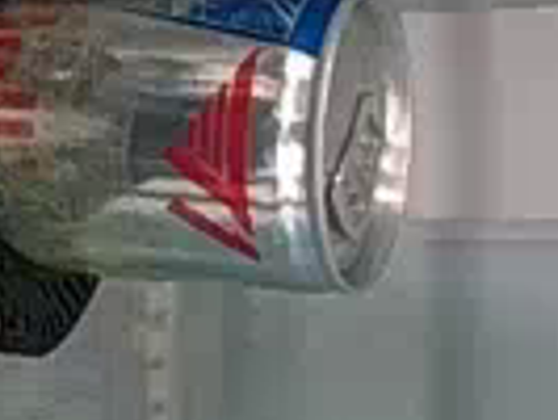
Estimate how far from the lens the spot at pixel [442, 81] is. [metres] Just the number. 0.357
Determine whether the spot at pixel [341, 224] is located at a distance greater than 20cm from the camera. no
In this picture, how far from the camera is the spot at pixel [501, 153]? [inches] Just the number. 13.8
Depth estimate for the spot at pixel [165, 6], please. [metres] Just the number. 0.152
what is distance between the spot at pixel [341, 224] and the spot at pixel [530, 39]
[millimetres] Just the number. 227
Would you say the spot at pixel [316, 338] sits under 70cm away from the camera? yes
